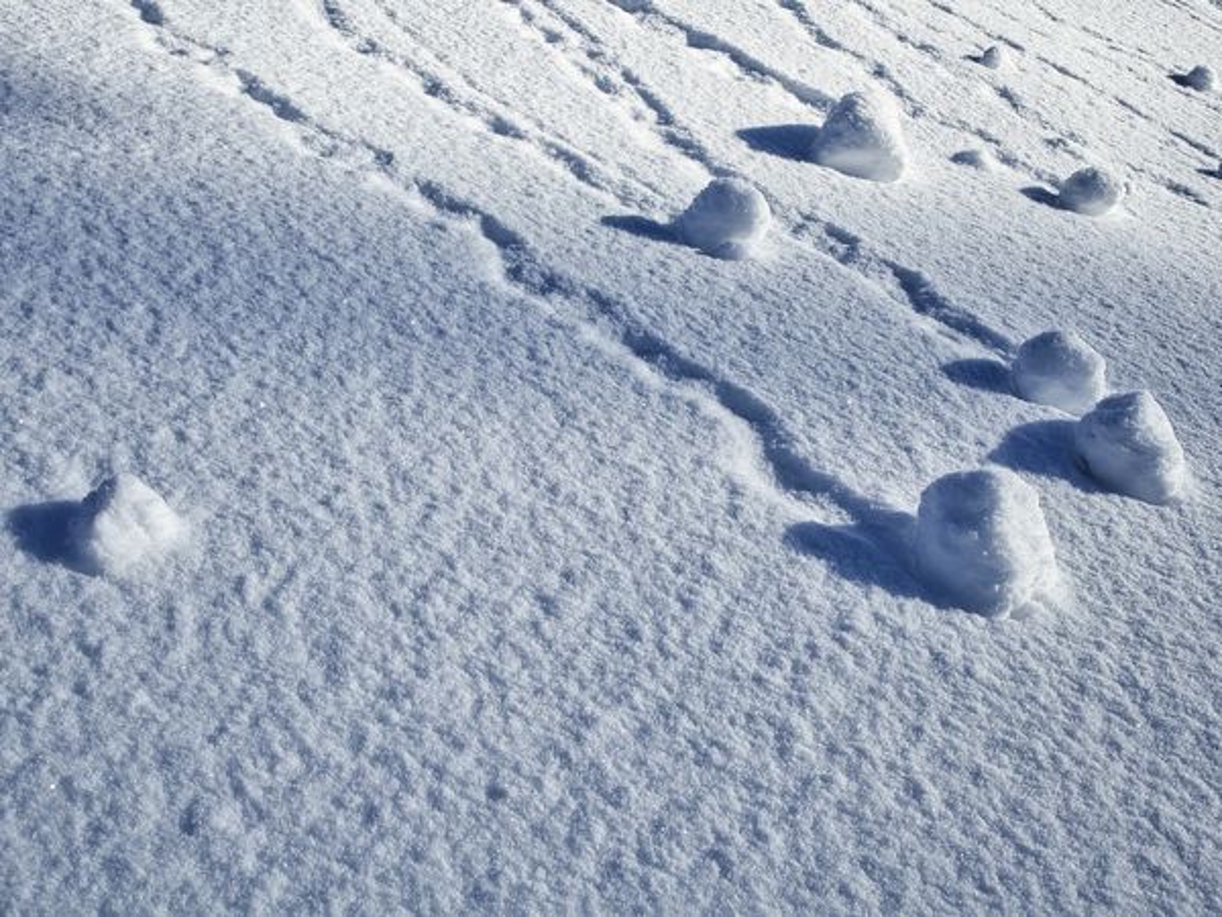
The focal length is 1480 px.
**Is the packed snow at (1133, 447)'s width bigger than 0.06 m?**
yes

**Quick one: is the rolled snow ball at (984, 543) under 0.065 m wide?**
no

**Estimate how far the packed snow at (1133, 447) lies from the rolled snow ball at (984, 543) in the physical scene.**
0.31 m

